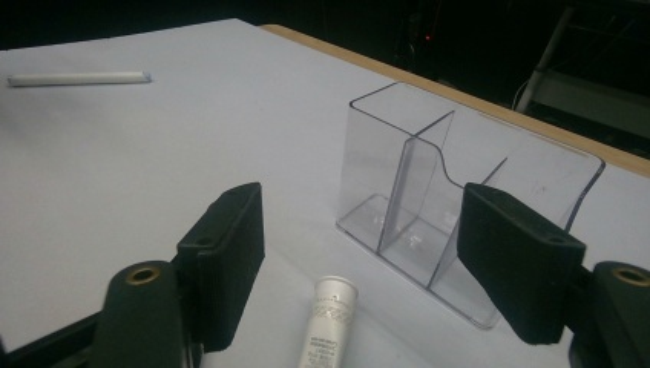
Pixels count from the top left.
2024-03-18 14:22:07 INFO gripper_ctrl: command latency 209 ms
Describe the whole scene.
A dark two-jawed gripper is open above a table with a white surface and a light wooden edge. A clear plastic organizer with dividers stands on the right, a white cylindrical tube with printing on it is near the bottom, and a thin white stick-like object lies at the upper left. The background beyond the table is dark.

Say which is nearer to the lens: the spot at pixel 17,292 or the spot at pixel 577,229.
The spot at pixel 17,292

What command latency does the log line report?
The log line reports a command latency of 209 ms.

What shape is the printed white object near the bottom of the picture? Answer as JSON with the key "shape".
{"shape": "cylinder"}

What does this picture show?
It shows an open robotic-style gripper over a white tabletop holding a clear divided container, a white tube and a thin white stick-like object.

